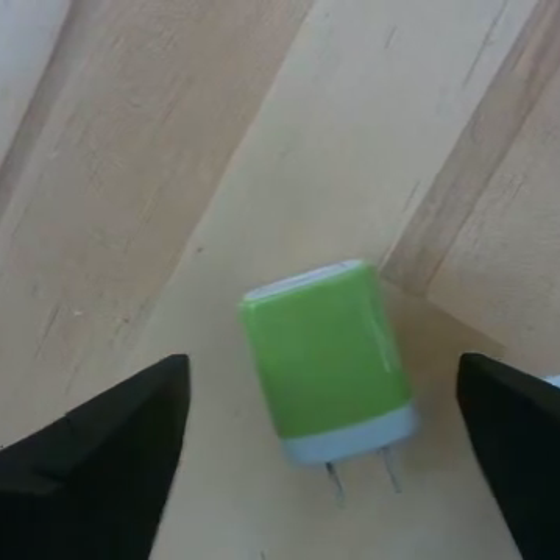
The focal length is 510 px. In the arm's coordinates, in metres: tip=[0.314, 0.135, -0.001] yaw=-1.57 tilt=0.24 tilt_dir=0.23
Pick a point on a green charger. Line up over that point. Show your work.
Green charger: pixel (334, 386)
Where the gripper would land: (328, 371)
Error right in the picture ≈ 0.001 m
Error up in the picture ≈ 0.001 m
Picture right, in the arm's axes = (cos(yaw), sin(yaw)) = (cos(-1.57), sin(-1.57)) = (0.001, -1.000)
Picture up, in the arm's axes = (-sin(yaw), cos(yaw)) = (1.000, 0.001)
Move = error right * picture right + error up * picture up = 0.001 * (0.001, -1.000) + 0.001 * (1.000, 0.001) = (0.001, -0.001) m
Goal = tip + move = (0.314, 0.135) + (0.001, -0.001) = (0.315, 0.134) m
Length of the move = sqrt(0.001^2 + (-0.001)^2) = 0.001 m
Already lined up (within 0.02 m)? 0.001 < 0.02, so yes
